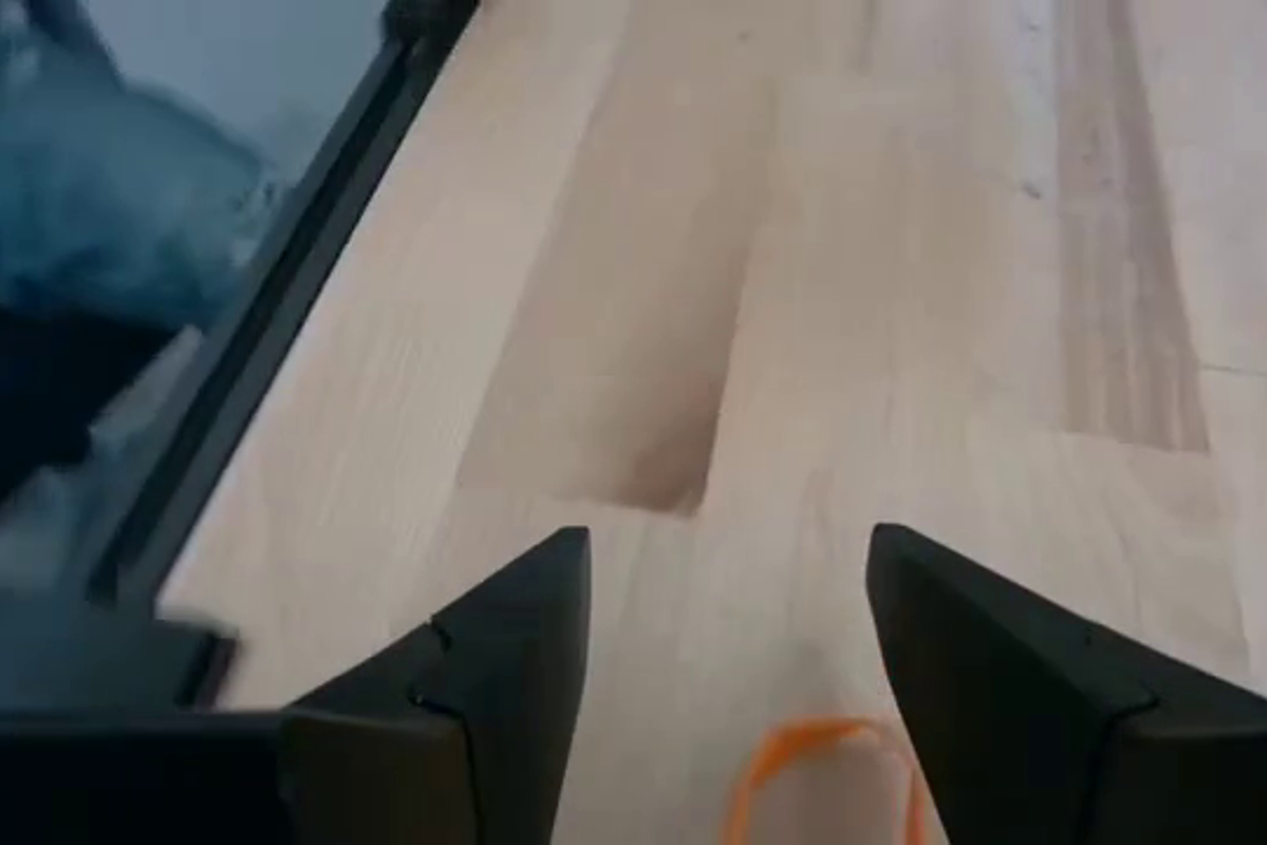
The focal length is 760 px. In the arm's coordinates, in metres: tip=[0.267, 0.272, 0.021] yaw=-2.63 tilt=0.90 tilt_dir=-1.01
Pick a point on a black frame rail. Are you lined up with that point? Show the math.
Black frame rail: pixel (254, 353)
Where the gripper would land, going straight down: (726, 615)
Gap right in the image ≈ -0.099 m
Gap up in the image ≈ 0.057 m
Image right, in the arm's axes = (cos(yaw), sin(yaw)) = (cos(-2.63), sin(-2.63)) = (-0.872, -0.490)
Image up, in the arm's axes = (-sin(yaw), cos(yaw)) = (0.490, -0.872)
Move = gap right × image right + gap up × image up = -0.099 × (-0.872, -0.490) + 0.057 × (0.490, -0.872) = (0.114, -0.001) m
New position = tip + move = (0.267, 0.272) + (0.114, -0.001) = (0.381, 0.271) m
Distance to move = √(0.114² + (-0.001)²) = 0.114 m
Lined up (within 0.02 m)? 0.114 ≥ 0.02, so no
